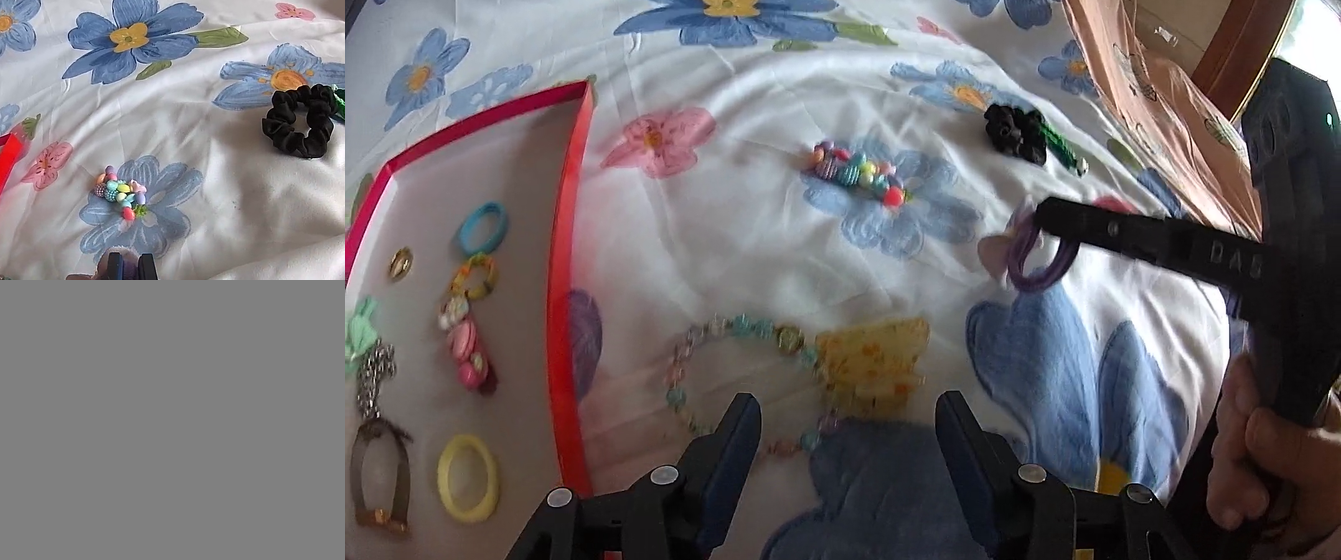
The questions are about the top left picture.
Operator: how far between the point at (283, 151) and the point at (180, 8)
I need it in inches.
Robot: About 15.6 inches, straight-line.
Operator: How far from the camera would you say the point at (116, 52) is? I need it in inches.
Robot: Roughly 18.8 inches.
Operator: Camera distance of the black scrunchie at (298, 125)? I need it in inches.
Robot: Somewhere near 8.1 inches.
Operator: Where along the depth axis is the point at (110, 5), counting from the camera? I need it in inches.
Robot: Approximately 19.7 inches.
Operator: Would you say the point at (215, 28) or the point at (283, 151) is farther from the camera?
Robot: The point at (215, 28) is the more distant one.
